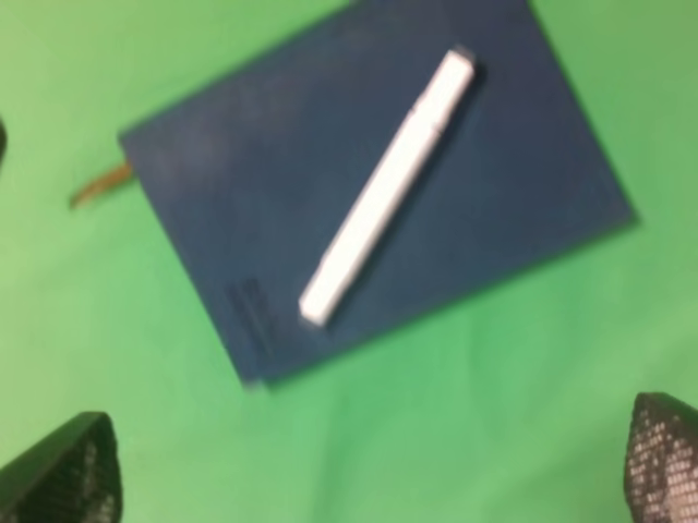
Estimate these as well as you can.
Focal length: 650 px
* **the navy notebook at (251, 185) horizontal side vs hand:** Left
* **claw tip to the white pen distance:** 8 inches
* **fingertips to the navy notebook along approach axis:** 9 inches
